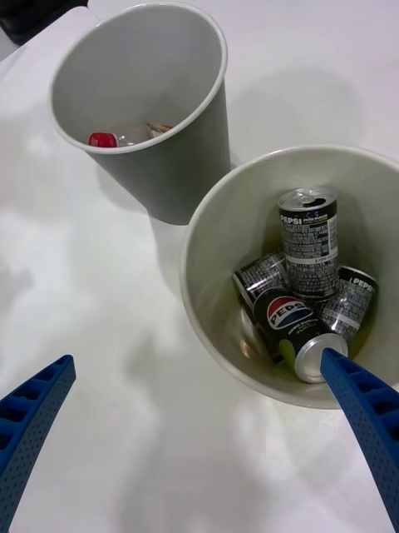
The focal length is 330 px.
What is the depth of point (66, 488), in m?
0.45
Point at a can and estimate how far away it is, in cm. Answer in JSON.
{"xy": [307, 225], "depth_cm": 29.6}
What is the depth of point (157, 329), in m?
0.49
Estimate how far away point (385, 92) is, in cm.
51.8
